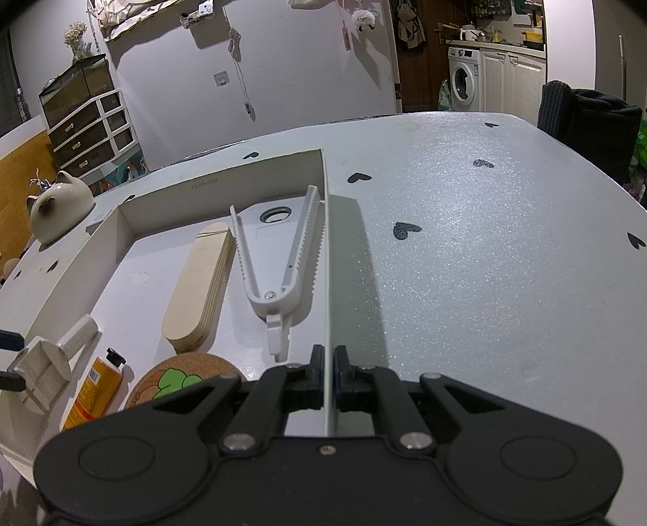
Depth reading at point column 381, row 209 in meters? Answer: Roughly 0.271 m from the viewpoint.
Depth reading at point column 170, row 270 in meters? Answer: Roughly 0.258 m from the viewpoint.
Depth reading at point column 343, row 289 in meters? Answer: Roughly 0.207 m from the viewpoint.
